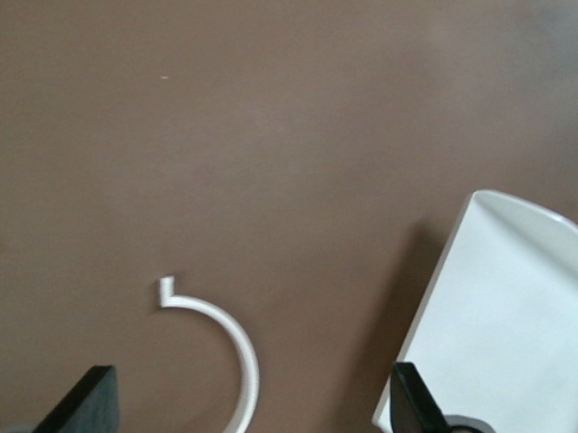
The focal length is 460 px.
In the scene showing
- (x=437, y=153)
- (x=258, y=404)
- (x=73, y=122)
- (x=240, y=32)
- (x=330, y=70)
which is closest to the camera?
(x=73, y=122)

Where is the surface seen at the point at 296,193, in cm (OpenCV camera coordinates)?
(0.8, -2.5, 49.8)

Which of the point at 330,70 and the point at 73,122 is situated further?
the point at 330,70

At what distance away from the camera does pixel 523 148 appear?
2.073 ft

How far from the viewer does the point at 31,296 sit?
394 millimetres

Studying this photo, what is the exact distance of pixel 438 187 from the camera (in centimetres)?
56.8

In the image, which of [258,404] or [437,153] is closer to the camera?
[258,404]

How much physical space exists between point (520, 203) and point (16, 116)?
49.3 cm

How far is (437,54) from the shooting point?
0.59m

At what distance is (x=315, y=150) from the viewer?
512 millimetres

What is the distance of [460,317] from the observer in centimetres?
49.4

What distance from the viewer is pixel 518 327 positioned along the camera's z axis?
52.5 cm

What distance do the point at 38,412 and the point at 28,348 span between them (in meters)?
0.05

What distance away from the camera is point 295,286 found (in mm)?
485

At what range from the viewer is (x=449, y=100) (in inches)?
23.31

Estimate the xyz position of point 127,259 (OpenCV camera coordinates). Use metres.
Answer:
(-0.149, 0.039, 0.426)

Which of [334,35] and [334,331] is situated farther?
[334,35]

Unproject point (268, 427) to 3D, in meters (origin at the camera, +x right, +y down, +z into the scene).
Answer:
(-0.020, 0.206, 0.458)

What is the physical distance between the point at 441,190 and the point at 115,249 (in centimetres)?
38.1

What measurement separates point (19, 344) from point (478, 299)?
1.467 ft

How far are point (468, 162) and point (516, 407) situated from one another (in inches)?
11.39

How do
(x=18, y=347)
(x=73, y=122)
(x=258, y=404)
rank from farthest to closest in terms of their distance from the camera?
(x=258, y=404) → (x=73, y=122) → (x=18, y=347)

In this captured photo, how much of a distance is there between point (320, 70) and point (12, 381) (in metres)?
0.43
